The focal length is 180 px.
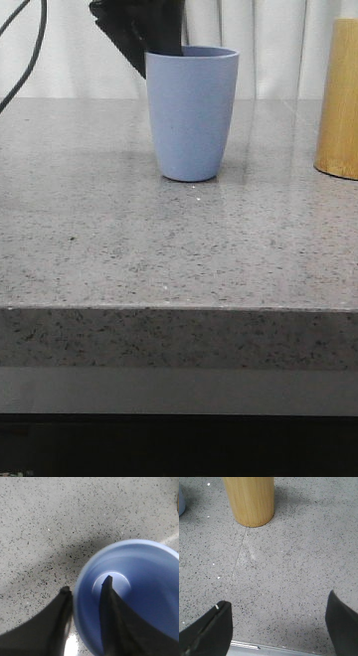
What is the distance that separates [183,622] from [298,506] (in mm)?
284

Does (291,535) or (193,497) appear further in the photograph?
(193,497)

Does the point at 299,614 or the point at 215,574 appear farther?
the point at 215,574

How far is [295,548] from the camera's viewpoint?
12.48 inches

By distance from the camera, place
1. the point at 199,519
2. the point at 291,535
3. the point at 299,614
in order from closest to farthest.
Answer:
the point at 299,614 < the point at 291,535 < the point at 199,519

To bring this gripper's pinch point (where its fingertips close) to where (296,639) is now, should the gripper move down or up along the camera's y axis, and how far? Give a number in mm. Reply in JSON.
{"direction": "down", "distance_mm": 70}

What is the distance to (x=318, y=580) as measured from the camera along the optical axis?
11.33 inches

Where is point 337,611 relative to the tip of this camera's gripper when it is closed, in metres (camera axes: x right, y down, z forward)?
(0.029, -0.006, -0.021)

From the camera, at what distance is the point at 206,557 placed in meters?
0.318

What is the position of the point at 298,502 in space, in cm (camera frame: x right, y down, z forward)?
(6.1, -12.9, 36.6)

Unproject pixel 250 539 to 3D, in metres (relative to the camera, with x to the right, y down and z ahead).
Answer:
(-0.033, -0.049, 0.330)

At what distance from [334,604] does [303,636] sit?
0.552 feet

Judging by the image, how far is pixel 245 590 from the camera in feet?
0.939

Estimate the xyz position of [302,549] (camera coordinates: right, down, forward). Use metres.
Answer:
(0.058, -0.029, 0.315)

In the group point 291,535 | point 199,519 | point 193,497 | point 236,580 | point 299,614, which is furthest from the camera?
point 193,497

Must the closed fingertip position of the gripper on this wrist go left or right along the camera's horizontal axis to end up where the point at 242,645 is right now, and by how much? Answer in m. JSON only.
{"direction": "left", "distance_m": 0.041}

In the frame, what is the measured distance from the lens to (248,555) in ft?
1.033

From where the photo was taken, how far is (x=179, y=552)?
1.065 ft

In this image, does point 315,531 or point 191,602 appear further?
point 315,531

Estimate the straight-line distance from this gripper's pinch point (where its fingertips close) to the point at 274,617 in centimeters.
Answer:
15.5

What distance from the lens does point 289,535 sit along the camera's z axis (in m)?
0.330

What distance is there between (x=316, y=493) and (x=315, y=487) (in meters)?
0.018

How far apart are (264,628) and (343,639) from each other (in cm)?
18.2

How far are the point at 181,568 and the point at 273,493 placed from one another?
0.653ft

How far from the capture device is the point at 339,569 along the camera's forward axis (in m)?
0.294

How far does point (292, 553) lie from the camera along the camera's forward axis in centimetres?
31.3

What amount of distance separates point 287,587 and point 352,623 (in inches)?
8.02
